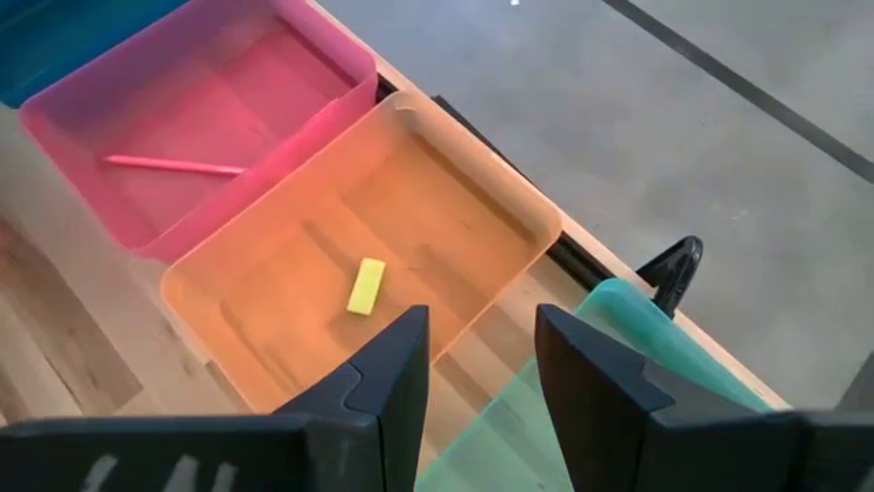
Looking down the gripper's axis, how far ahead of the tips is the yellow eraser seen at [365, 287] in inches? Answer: 9.7
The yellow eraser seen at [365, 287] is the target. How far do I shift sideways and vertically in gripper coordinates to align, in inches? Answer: left 3.2 and down 4.3
